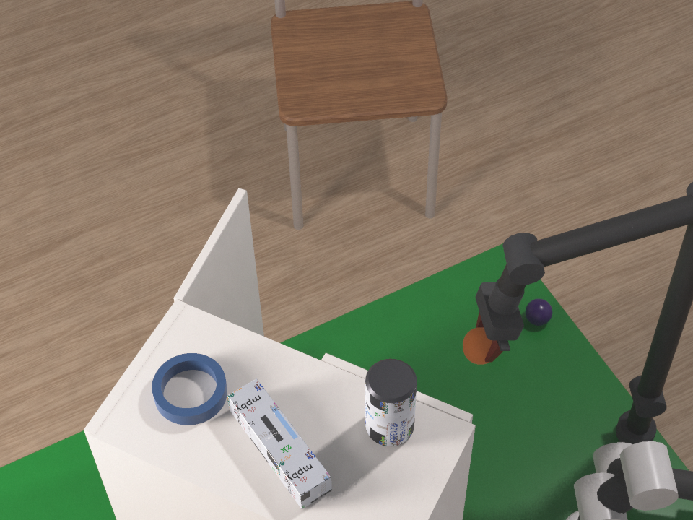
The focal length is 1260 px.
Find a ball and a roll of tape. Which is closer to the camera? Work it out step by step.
Ball: pixel (538, 312), depth ≈ 260.3 cm
Roll of tape: pixel (184, 365), depth ≈ 174.8 cm
Depths: 174.8 < 260.3
Answer: roll of tape
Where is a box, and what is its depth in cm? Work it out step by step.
Pixel: (279, 443)
Edge pixels: (240, 388), (319, 497)
Size in pixels = sqrt((319 - 240)^2 + (497 - 388)^2) = 135 px
Actual size ≈ 18.6 cm
Depth = focal length * actual size / size in pixels = 1260 * 18.6 / 135 = 173.6 cm
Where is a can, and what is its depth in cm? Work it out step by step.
Pixel: (390, 401)
Edge pixels: (365, 402), (415, 402)
Size in pixels = 415 - 365 = 50 px
Actual size ≈ 6.4 cm
Depth = focal length * actual size / size in pixels = 1260 * 6.4 / 50 = 161.3 cm
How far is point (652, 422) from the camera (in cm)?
246.1
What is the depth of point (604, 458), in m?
2.293
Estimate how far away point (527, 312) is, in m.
2.619
